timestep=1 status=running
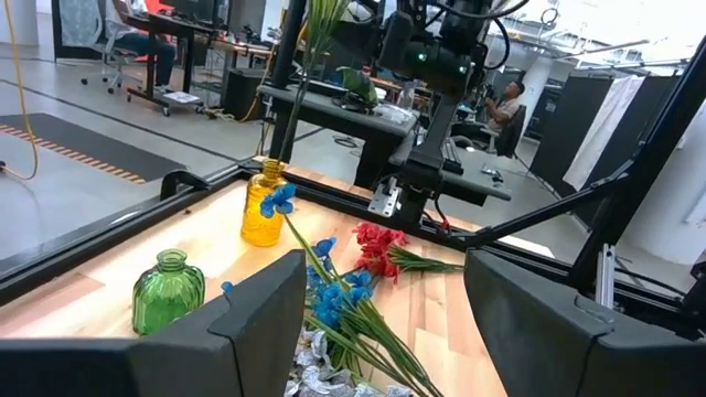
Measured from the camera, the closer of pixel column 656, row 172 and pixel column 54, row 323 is pixel column 54, row 323.
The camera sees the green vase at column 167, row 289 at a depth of 34.6 cm.
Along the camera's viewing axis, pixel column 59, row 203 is 194.2 cm out.
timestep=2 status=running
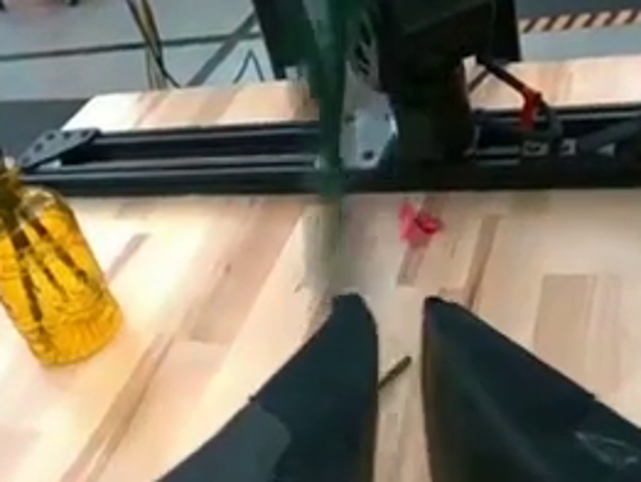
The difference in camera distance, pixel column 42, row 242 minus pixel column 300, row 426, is 40.7 cm.
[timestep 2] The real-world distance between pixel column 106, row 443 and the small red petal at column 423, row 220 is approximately 23.9 cm.
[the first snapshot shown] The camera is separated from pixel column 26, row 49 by 412.9 cm.
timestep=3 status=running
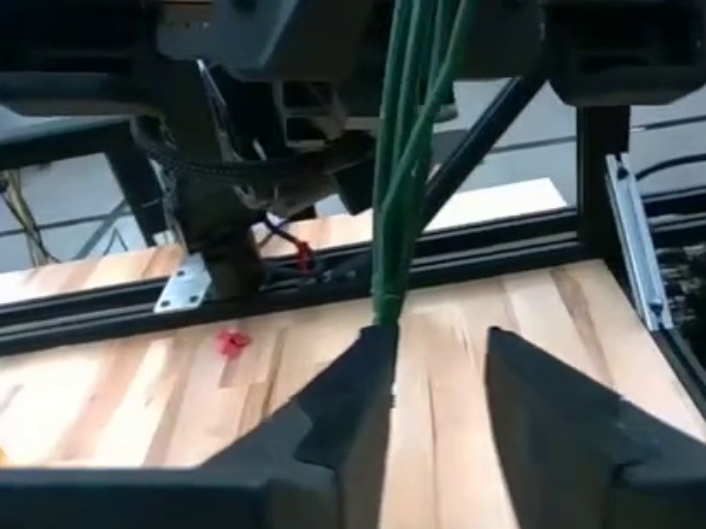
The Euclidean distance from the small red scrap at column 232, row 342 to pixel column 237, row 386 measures 6.1 cm.
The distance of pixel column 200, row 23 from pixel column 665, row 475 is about 13.5 cm.
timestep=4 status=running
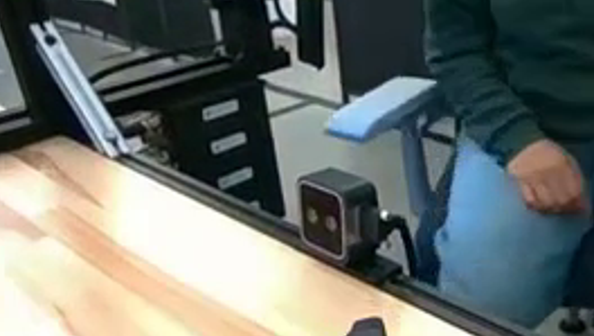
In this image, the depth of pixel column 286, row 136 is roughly 329.4 cm.
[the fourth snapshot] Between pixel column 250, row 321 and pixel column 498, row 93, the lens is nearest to pixel column 250, row 321.
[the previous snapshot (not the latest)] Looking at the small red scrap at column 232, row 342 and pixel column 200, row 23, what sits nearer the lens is pixel column 200, row 23.
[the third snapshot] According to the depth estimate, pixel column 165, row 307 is 57.5 cm from the camera.
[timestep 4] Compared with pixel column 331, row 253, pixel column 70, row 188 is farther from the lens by 20.0 cm.
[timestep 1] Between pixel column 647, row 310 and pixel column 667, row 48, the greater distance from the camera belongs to pixel column 667, row 48.
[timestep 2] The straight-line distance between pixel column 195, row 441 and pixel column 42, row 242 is 15.2 cm.
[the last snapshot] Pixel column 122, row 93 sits 83.9 cm from the camera.
